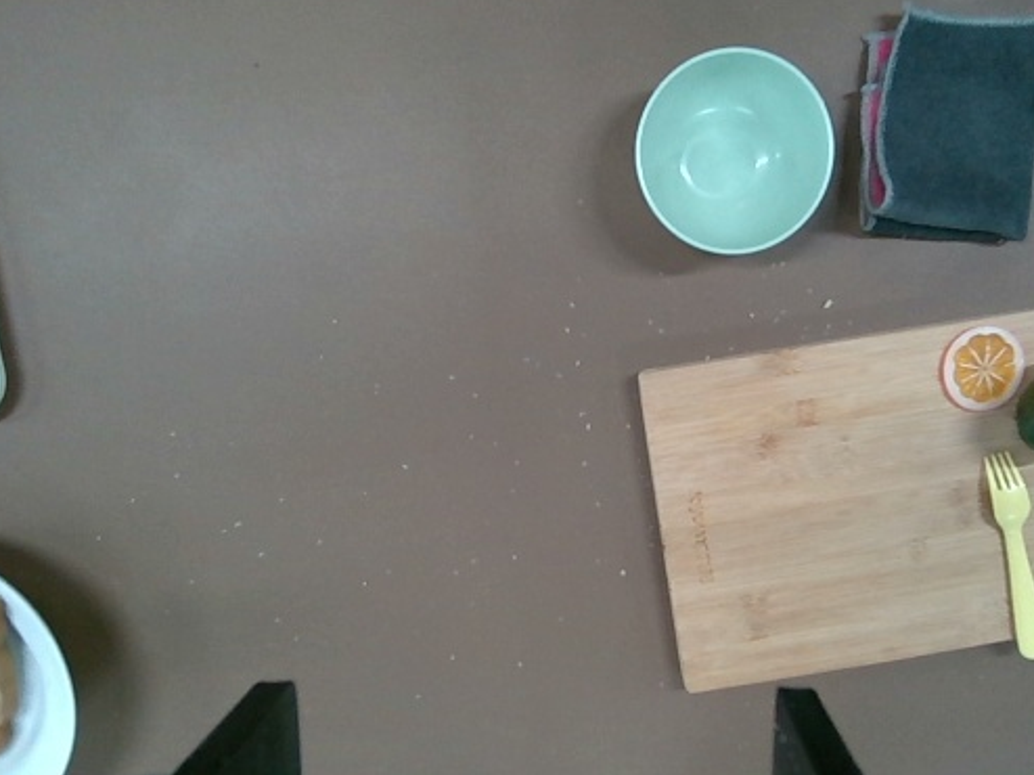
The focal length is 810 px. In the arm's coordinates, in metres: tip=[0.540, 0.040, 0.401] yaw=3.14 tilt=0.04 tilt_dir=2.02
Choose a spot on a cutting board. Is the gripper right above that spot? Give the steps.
Cutting board: at (832, 539)
Spot straight below the gripper: (566, 412)
Error right in the image ~ 0.184 m
Error up in the image ~ -0.092 m
Image right, in the arm's axes = (cos(yaw), sin(yaw)) = (cos(3.14), sin(3.14)) = (-1.000, 0.002)
Image up, in the arm's axes = (-sin(yaw), cos(yaw)) = (-0.002, -1.000)
Move = error right * image right + error up * image up = 0.184 * (-1.000, 0.002) + (-0.092) * (-0.002, -1.000) = (-0.184, 0.092) m
New position = tip + move = (0.540, 0.040) + (-0.184, 0.092) = (0.356, 0.132) m
Length of the move = sqrt((-0.184)**2 + 0.092**2) = 0.206 m
Lined up (within 0.02 m)? 0.206 >= 0.02, so no
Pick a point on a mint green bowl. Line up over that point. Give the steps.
Mint green bowl: at (733, 145)
Spot straight below the gripper: (566, 412)
Error right in the image ~ 0.111 m
Error up in the image ~ 0.174 m
Image right, in the arm's axes = (cos(yaw), sin(yaw)) = (cos(3.14), sin(3.14)) = (-1.000, 0.002)
Image up, in the arm's axes = (-sin(yaw), cos(yaw)) = (-0.002, -1.000)
Move = error right * image right + error up * image up = 0.111 * (-1.000, 0.002) + 0.174 * (-0.002, -1.000) = (-0.111, -0.174) m
New position = tip + move = (0.540, 0.040) + (-0.111, -0.174) = (0.429, -0.134) m
Length of the move = sqrt((-0.111)**2 + (-0.174)**2) = 0.206 m
Already lined up (within 0.02 m)? 0.206 >= 0.02, so no
